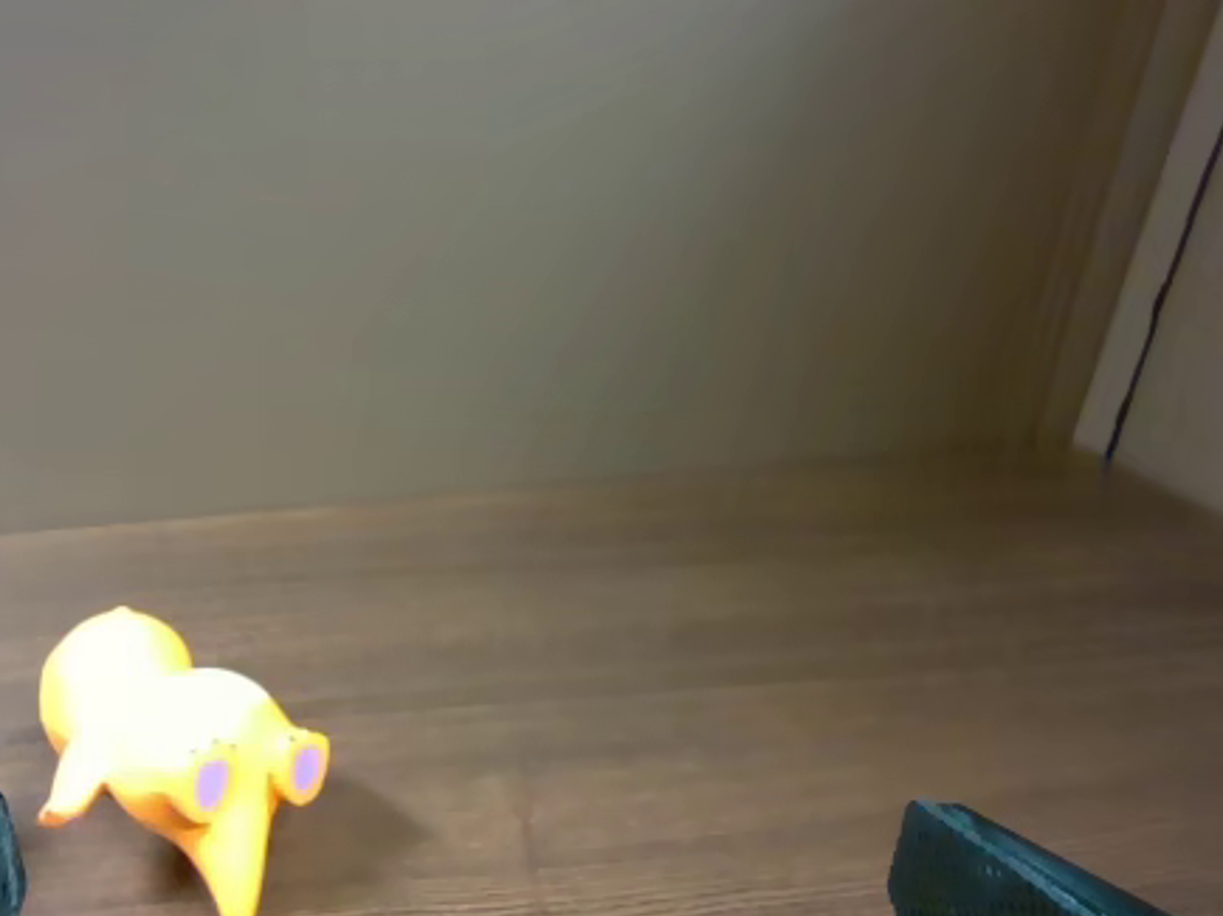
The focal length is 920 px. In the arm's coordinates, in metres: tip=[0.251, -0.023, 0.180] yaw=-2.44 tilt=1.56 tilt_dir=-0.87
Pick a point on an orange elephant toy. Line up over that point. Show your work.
Orange elephant toy: pixel (164, 762)
Where the gripper would land: below the image
Gap right in the image ≈ -0.111 m
Gap up in the image ≈ 0.168 m
Image right, in the arm's axes = (cos(yaw), sin(yaw)) = (cos(-2.44), sin(-2.44)) = (-0.764, -0.645)
Image up, in the arm's axes = (-sin(yaw), cos(yaw)) = (0.645, -0.764)
Move = gap right × image right + gap up × image up = -0.111 × (-0.764, -0.645) + 0.168 × (0.645, -0.764) = (0.193, -0.057) m
New position = tip + move = (0.251, -0.023) + (0.193, -0.057) = (0.444, -0.080) m
Length of the move = √(0.193² + (-0.057)²) = 0.201 m
Lined up before the move (within 0.02 m)? 0.201 ≥ 0.02, so no
